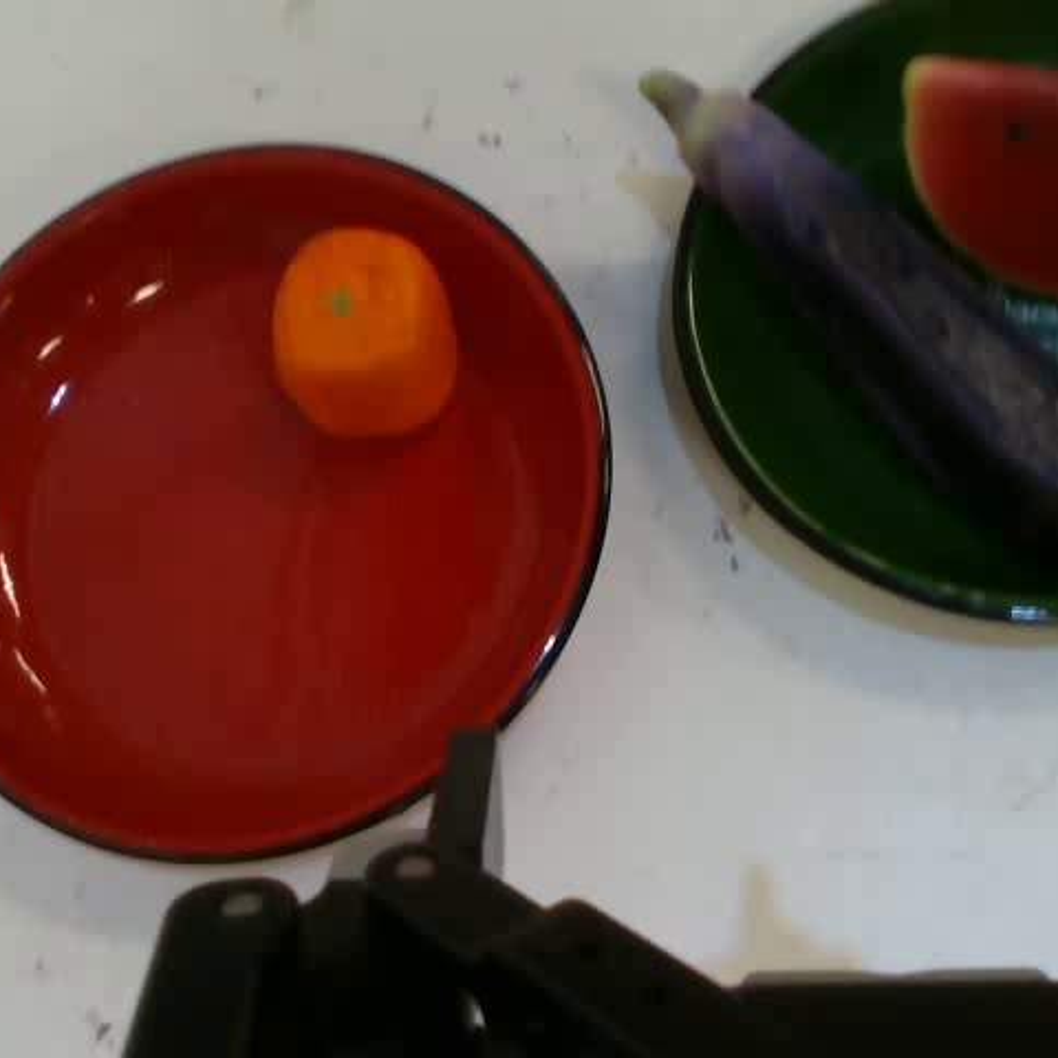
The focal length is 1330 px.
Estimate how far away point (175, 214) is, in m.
0.483
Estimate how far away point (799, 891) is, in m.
0.409
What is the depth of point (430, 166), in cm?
50.4
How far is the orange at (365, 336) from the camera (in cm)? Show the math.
Physical size ~ 6.9 cm
Edges: (365, 230), (365, 435)
Apparent size = 435 - 230 = 205 px
Depth = focal length * physical size / apparent size = 1330 * 6.9 / 205 = 44.8 cm
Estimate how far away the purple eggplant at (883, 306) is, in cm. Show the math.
Physical size ~ 4.4 cm
Edges: (836, 354), (940, 249)
Apparent size = sqrt((940 - 836)**2 + (354 - 249)**2) = 148 px
Depth = focal length * physical size / apparent size = 1330 * 4.4 / 148 = 39.5 cm
